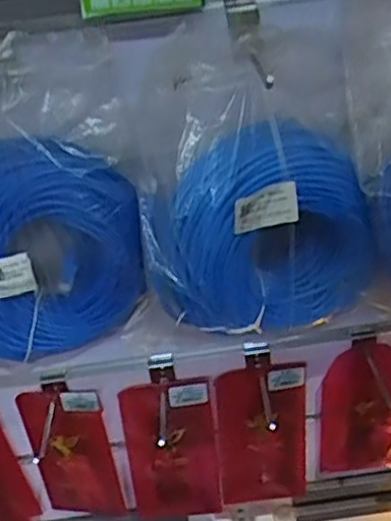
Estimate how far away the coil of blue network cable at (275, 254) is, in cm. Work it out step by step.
Edges: (147, 227), (371, 227)
True span ≈ 16.4 cm
Span in the image = 371 − 147 = 224 px
Focal length ≈ 680 px
Distance = focal length × true span / span in the image = 680 × 16.4 / 224 = 49.8 cm
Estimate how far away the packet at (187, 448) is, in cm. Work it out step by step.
Edges: (157, 383), (176, 516)
True span ≈ 13.1 cm
Span in the image = √((176 − 157)² + (516 − 383)²) = 134 px
Distance = focal length × true span / span in the image = 680 × 13.1 / 134 = 66.5 cm
